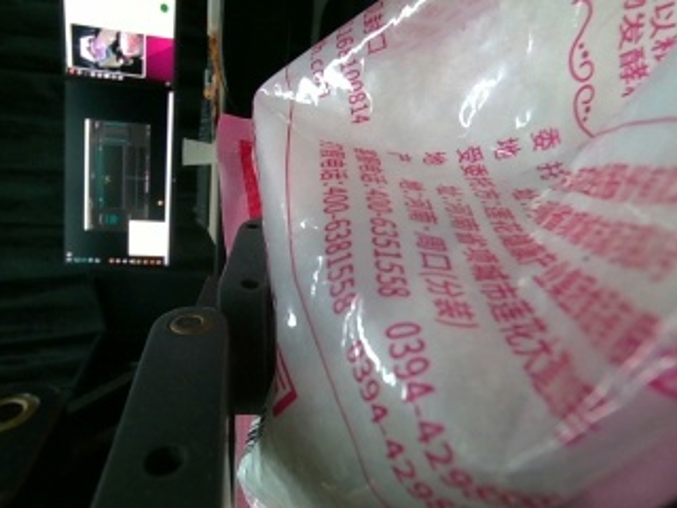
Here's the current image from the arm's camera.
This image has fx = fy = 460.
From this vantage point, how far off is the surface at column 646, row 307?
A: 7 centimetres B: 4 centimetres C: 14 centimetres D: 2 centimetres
A
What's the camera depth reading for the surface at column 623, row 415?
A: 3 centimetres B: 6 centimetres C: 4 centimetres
B
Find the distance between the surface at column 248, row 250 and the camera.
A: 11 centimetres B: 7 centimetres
A
